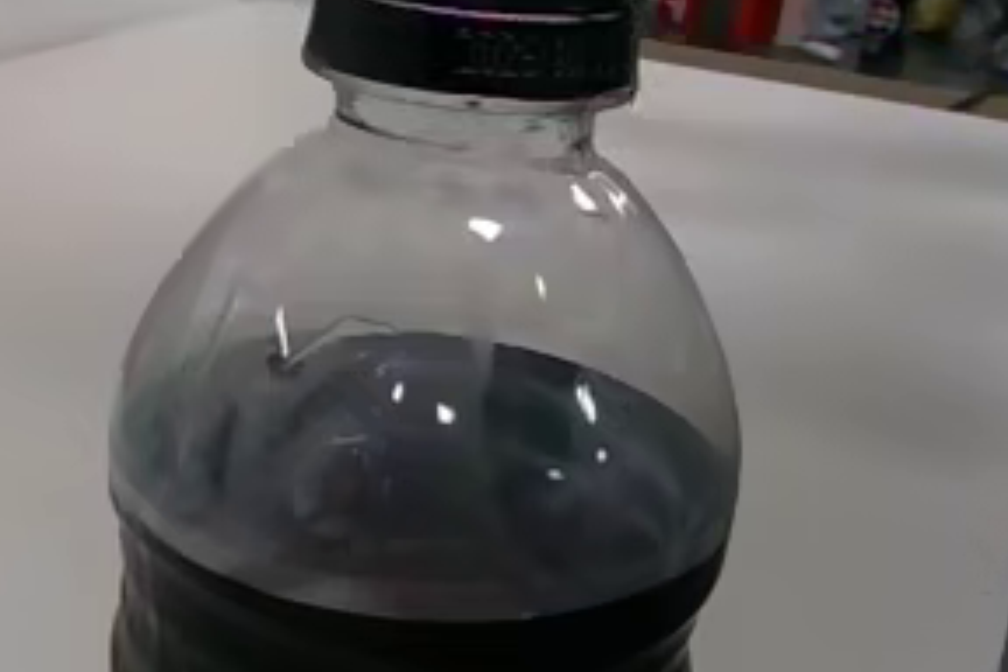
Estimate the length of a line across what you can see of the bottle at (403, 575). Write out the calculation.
Actual span ≈ 6.1 cm
Opposite edges: (124, 575), (715, 575)
Apparent span = 715 − 124 = 591 px
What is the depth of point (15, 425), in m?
0.409
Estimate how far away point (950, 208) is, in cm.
68.3
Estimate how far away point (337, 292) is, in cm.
12.5
